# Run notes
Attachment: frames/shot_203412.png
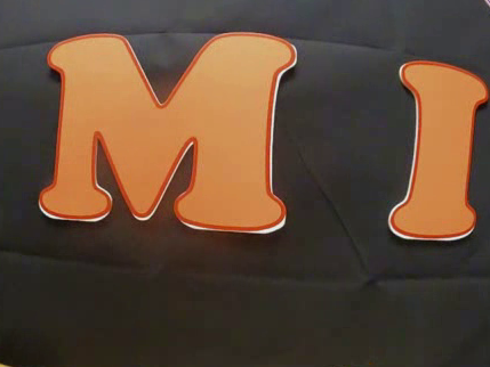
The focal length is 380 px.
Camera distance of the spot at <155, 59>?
18.8 inches
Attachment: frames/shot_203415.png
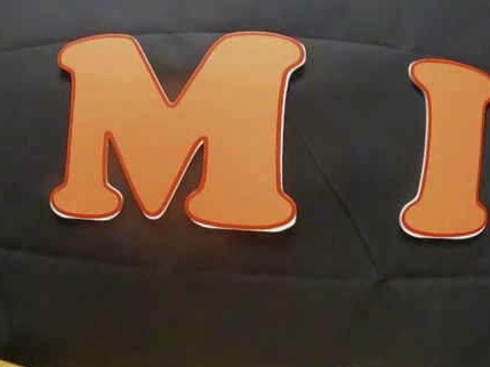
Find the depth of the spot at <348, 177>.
18.6 inches
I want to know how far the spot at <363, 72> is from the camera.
18.6 inches
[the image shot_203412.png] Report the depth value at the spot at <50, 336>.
20.2 inches
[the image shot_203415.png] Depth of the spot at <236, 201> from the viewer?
18.6 inches
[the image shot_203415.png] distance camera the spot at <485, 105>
18.3 inches
